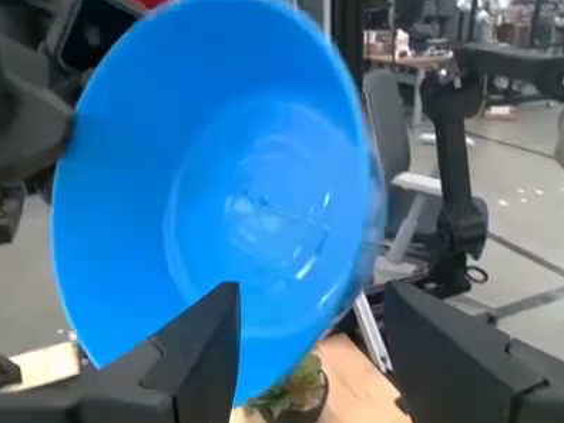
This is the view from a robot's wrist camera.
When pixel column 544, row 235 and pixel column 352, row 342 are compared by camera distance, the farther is pixel column 544, row 235.
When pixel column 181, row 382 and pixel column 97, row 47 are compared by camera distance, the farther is pixel column 97, row 47.
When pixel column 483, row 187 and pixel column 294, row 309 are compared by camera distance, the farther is pixel column 483, row 187.
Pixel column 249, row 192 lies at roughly 17 centimetres from the camera.
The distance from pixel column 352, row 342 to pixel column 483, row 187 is 353 centimetres.
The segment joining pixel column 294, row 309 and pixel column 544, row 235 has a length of 338 centimetres.
